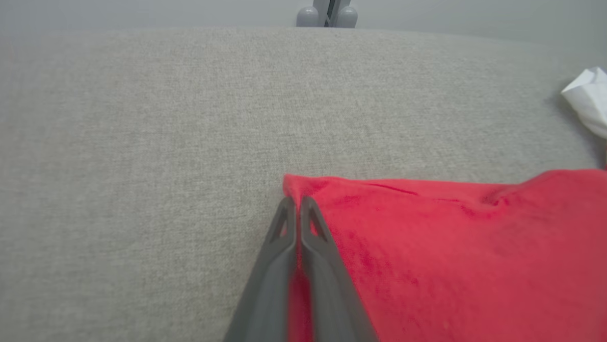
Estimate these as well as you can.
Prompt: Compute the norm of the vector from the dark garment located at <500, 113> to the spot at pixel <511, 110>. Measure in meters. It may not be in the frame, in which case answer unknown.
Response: unknown

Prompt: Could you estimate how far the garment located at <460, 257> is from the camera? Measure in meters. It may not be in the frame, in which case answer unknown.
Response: I'd say 0.106 meters.

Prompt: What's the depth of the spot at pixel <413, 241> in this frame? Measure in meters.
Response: About 0.108 meters from the camera.

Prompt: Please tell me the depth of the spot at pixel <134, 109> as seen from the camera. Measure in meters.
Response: Somewhere near 0.143 meters.

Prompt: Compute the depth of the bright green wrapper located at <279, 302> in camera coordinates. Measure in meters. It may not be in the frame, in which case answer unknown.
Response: unknown

